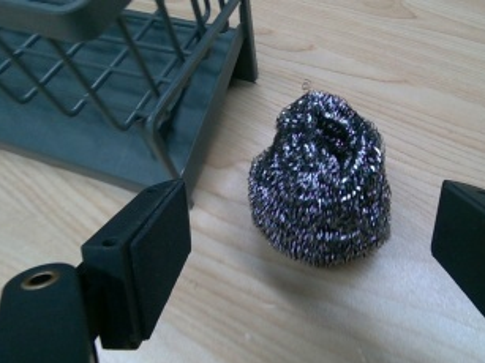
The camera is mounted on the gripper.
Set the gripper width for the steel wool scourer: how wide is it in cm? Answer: The steel wool scourer measures 5.5 centimeters across.
